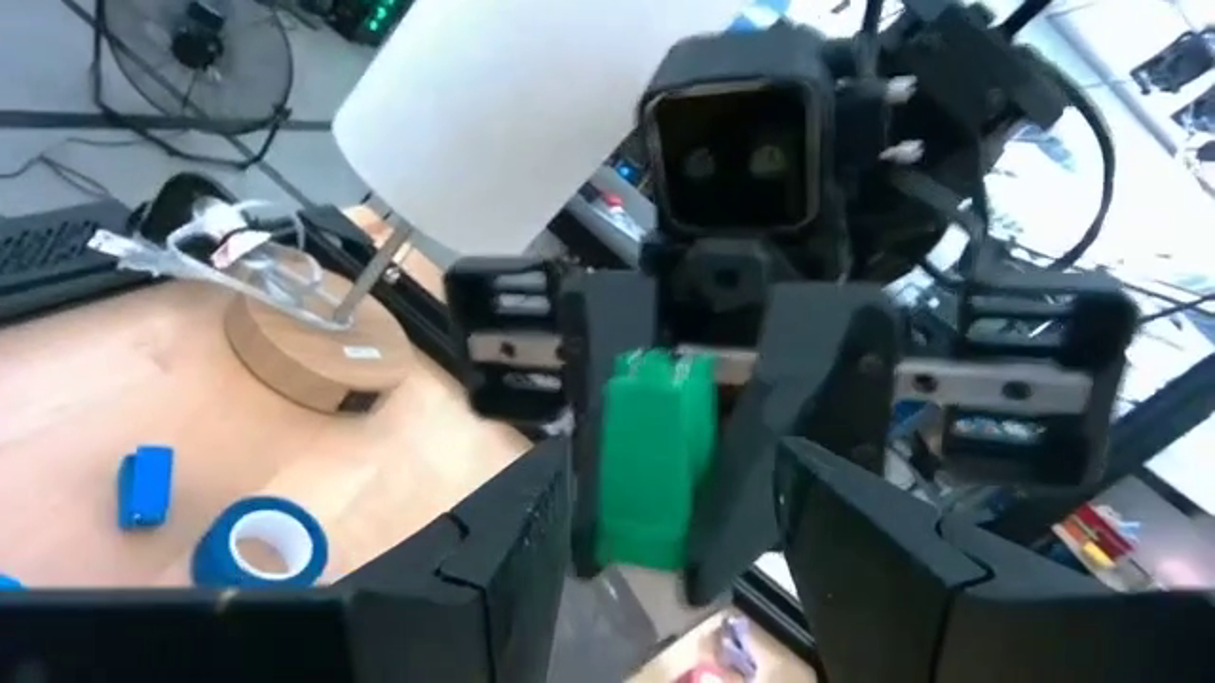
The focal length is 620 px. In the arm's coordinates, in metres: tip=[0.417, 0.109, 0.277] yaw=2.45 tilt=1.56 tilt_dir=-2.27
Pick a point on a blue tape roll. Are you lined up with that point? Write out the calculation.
Blue tape roll: at (262, 518)
Going straight down, the gripper lands at: (669, 455)
Gap right in the image ≈ -0.063 m
Gap up in the image ≈ 0.184 m (measured in the arm's xy plane; from this camera angle, the point appears below the landing spot)
Image right, in the arm's axes = (cos(yaw), sin(yaw)) = (cos(2.45), sin(2.45)) = (-0.770, 0.638)
Image up, in the arm's axes = (-sin(yaw), cos(yaw)) = (-0.638, -0.770)
Move = gap right × image right + gap up × image up = -0.063 × (-0.770, 0.638) + 0.184 × (-0.638, -0.770) = (-0.069, -0.182) m
Goal = tip + move = (0.417, 0.109) + (-0.069, -0.182) = (0.348, -0.073) m
Distance to move = √((-0.069)² + (-0.182)²) = 0.195 m
Lined up (within 0.02 m)? 0.195 ≥ 0.02, so no
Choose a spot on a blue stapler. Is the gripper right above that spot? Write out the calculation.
Blue stapler: at (145, 473)
Going straight down, the gripper lands at: (669, 455)
Gap right in the image ≈ -0.122 m
Gap up in the image ≈ 0.173 m (measured in the arm's xy plane; from this camera angle, the point appears below the landing spot)
Image right, in the arm's axes = (cos(yaw), sin(yaw)) = (cos(2.45), sin(2.45)) = (-0.770, 0.638)
Image up, in the arm's axes = (-sin(yaw), cos(yaw)) = (-0.638, -0.770)
Move = gap right × image right + gap up × image up = -0.122 × (-0.770, 0.638) + 0.173 × (-0.638, -0.770) = (-0.016, -0.211) m
Goal = tip + move = (0.417, 0.109) + (-0.016, -0.211) = (0.401, -0.102) m
Distance to move = √((-0.016)² + (-0.211)²) = 0.212 m
Lined up (within 0.02 m)? 0.212 ≥ 0.02, so no
